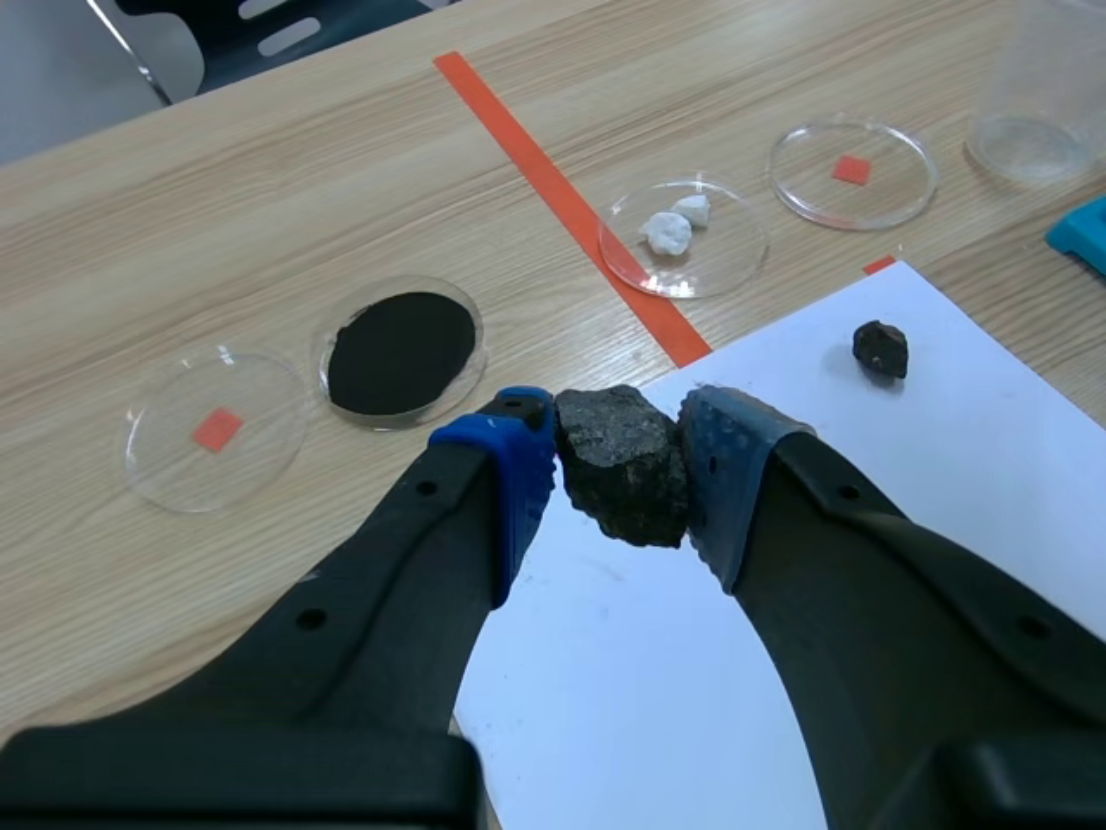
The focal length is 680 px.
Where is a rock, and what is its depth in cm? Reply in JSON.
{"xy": [622, 467], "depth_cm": 13.6}
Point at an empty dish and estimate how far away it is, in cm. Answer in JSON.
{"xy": [171, 464], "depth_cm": 33.0}
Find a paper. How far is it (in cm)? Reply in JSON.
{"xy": [690, 676], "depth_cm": 25.6}
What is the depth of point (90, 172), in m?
0.469
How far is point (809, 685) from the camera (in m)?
0.106
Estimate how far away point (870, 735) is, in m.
0.090
